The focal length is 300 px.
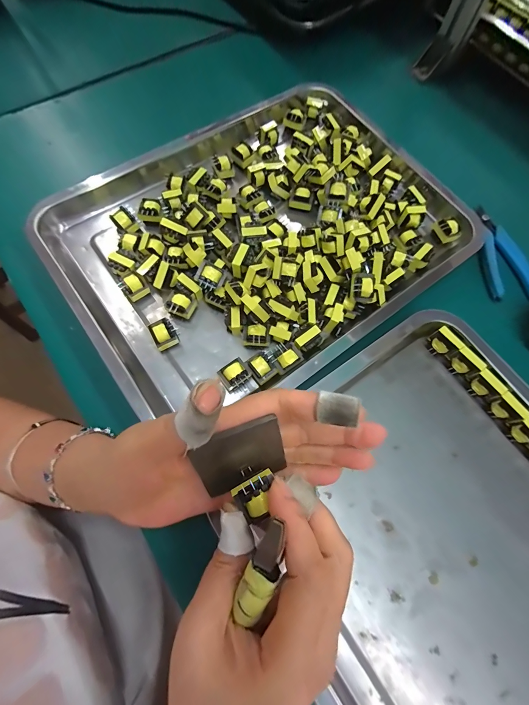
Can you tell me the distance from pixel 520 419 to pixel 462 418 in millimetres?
40

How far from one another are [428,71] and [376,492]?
0.547 metres

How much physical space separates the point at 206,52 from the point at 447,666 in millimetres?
720

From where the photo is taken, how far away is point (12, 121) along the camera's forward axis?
0.363m

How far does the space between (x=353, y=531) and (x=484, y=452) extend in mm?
134

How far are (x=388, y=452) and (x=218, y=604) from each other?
17.4 cm

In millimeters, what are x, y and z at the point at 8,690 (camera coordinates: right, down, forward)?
(-129, 170, 149)

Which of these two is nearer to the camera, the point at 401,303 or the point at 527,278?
the point at 401,303

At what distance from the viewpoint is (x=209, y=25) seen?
0.435 metres

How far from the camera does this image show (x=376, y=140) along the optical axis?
369mm

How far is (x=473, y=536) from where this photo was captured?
233 mm

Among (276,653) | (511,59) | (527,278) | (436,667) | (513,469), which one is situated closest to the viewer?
(276,653)

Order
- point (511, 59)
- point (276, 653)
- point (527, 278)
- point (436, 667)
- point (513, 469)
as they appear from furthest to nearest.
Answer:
point (511, 59), point (527, 278), point (513, 469), point (436, 667), point (276, 653)

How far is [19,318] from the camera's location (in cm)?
104.1

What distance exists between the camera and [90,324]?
0.253 metres

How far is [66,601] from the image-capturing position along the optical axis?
0.655 feet

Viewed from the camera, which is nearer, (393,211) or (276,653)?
(276,653)

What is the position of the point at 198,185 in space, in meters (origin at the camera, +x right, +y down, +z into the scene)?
(-0.070, -0.177, 0.314)

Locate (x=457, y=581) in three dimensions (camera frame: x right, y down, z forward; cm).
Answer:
(14.6, 17.3, 22.5)

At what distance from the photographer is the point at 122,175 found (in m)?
0.308

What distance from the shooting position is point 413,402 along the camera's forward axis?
0.893 feet

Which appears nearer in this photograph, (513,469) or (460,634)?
(460,634)

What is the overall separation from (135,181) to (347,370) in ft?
0.972
